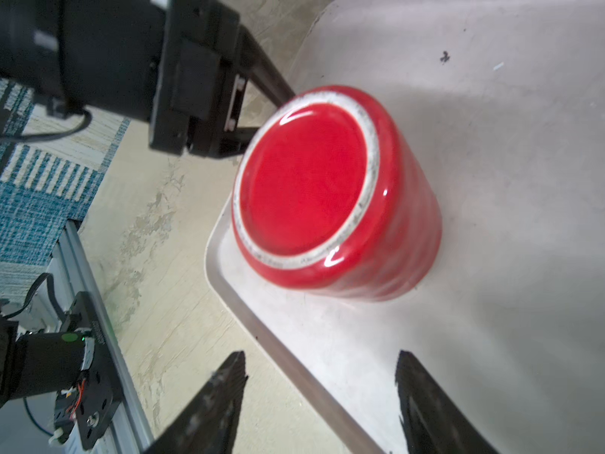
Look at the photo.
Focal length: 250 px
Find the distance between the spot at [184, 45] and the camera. approx. 0.114 metres
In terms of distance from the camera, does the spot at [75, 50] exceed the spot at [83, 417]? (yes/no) no
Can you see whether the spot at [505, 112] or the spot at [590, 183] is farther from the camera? the spot at [505, 112]
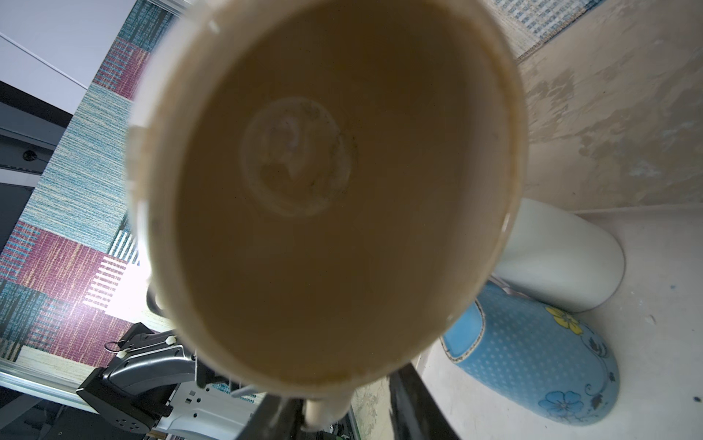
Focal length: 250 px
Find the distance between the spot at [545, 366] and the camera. approx. 0.174 metres
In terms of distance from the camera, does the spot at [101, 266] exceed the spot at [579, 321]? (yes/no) yes
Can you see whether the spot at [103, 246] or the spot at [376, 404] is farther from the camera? the spot at [103, 246]
